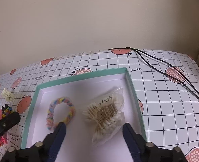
Camera-to-cotton swab bag seen at (105, 114) range? No need to be exact. -> 14 centimeters
How long would a straight line from point (121, 16) to the cotton swab bag seen at (105, 114) be? No need to be exact. -> 32 centimeters
What's the spatial distance between point (177, 79) and point (81, 100)? No need to be exact. -> 23 centimeters
